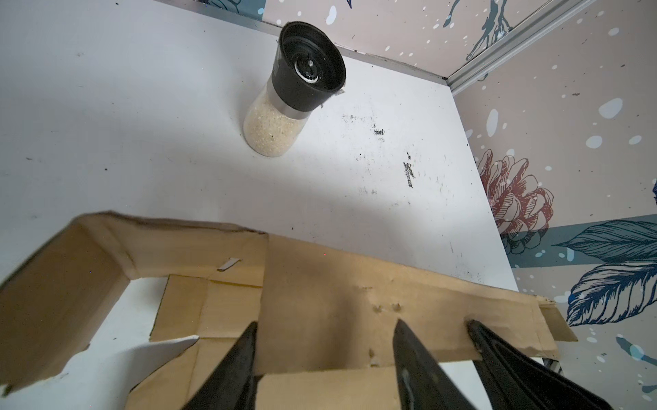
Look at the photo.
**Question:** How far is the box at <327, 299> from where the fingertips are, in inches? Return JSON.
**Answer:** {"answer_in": 0.5}

